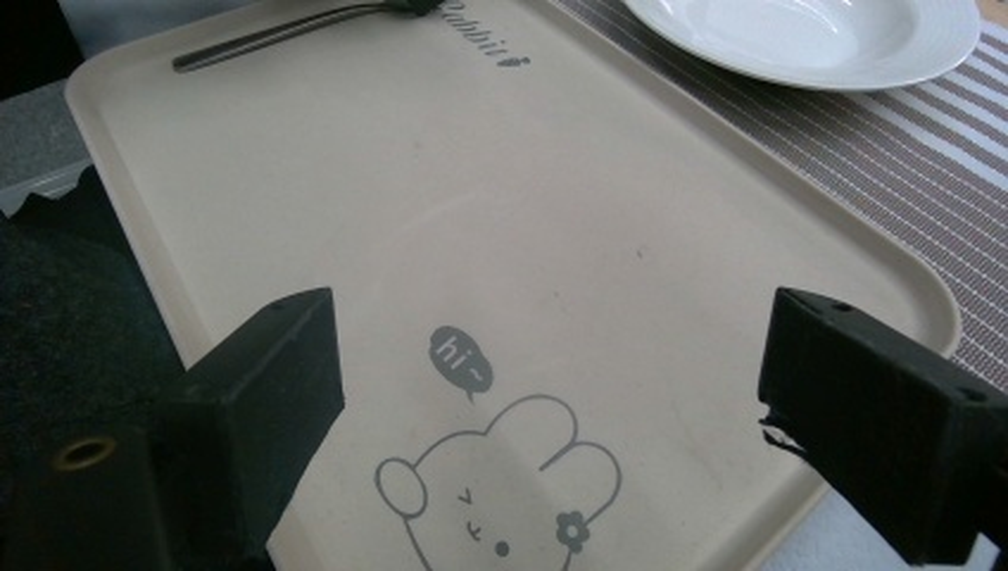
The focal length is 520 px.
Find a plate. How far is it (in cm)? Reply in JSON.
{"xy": [816, 44], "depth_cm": 31.3}
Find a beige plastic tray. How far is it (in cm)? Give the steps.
Position in the image: (555, 234)
Edge pixels: (150, 285), (942, 285)
Span in pixels = 942 - 150 = 792 px
Actual span ≈ 32.4 cm
Distance from the camera = focal length * actual span / span in pixels = 520 * 32.4 / 792 = 21.3 cm
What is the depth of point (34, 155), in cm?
129.4
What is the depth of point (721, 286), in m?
0.222
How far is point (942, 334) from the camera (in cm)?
20.4
